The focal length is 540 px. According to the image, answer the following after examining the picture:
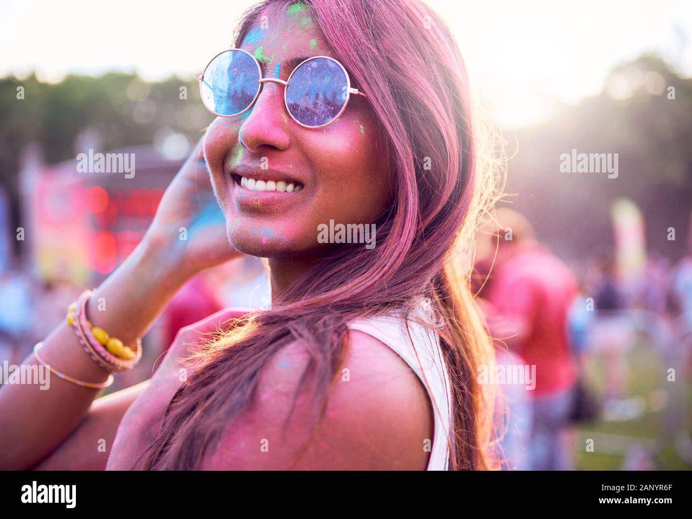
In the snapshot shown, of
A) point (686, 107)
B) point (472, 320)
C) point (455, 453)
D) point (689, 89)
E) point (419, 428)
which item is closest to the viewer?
point (419, 428)

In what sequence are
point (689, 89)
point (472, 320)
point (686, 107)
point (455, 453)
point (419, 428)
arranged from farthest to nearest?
point (686, 107), point (689, 89), point (472, 320), point (455, 453), point (419, 428)

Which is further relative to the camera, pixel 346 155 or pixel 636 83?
pixel 636 83

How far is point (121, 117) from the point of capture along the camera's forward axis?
34.7m

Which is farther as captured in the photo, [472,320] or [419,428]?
[472,320]

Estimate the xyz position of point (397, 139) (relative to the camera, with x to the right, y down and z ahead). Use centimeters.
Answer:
(12, -29, 129)

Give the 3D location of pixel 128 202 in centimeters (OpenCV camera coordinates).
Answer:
(-455, -121, 1129)

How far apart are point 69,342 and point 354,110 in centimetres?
116

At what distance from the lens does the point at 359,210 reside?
4.44 ft

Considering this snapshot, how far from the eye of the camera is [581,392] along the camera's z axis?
190 inches

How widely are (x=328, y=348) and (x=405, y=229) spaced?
45cm

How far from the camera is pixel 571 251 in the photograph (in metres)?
2.82

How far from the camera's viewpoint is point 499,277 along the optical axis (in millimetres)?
5139

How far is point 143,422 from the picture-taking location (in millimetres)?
1313

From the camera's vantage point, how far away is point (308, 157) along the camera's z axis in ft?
4.23

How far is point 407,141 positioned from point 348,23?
319 millimetres

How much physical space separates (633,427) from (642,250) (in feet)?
7.75

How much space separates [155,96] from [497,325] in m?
34.1

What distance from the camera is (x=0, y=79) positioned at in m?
17.7

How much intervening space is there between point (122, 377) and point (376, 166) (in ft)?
27.8

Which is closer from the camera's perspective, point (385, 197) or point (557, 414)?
point (385, 197)

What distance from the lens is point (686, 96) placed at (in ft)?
13.4

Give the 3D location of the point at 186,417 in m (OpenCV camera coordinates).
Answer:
(-0.31, 0.31, 1.06)
